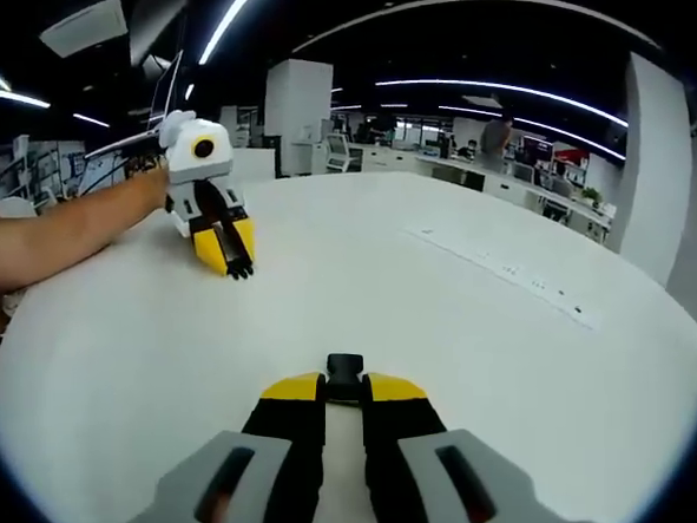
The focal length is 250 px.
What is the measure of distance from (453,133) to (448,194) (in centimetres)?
505.8

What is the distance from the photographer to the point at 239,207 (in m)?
0.250

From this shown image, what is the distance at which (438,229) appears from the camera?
354 millimetres

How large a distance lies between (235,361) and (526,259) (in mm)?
365

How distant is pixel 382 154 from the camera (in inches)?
101.85

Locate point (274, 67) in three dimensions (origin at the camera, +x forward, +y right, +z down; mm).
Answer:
(3757, -1472, -3947)

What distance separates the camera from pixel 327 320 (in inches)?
6.73

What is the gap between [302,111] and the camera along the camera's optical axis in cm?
398.7

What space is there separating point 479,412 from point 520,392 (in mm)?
37

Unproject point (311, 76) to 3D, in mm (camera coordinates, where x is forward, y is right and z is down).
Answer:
(3756, -672, -3546)

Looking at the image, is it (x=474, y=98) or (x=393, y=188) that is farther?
(x=474, y=98)

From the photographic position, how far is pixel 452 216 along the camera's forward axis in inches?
16.68

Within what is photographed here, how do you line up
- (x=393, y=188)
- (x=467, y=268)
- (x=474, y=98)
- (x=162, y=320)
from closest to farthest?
(x=162, y=320), (x=467, y=268), (x=393, y=188), (x=474, y=98)

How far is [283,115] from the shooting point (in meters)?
3.901

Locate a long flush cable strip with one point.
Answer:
[504, 275]

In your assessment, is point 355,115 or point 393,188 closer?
point 393,188

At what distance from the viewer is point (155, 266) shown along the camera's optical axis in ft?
0.706

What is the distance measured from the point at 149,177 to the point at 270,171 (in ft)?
5.881
